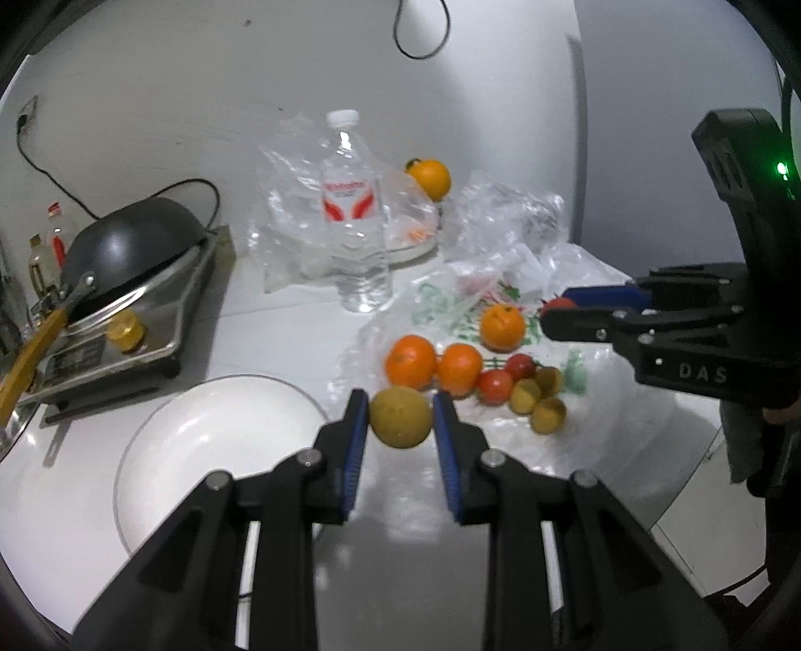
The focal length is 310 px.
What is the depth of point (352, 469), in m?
0.08
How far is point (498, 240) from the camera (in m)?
0.32
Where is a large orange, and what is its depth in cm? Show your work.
Position in the image: (410, 364)
Edges: (386, 356), (435, 366)
Size in pixels = sqrt((435 - 386)^2 + (366 - 356)^2) = 50 px
Physical size: about 3.8 cm
Distance = focal length * physical size / size in pixels = 310 * 3.8 / 50 = 23.6 cm
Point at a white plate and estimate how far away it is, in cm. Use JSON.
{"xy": [240, 425], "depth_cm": 20.9}
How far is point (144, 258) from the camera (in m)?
0.30
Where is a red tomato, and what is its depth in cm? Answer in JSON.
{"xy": [496, 385], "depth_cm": 21.6}
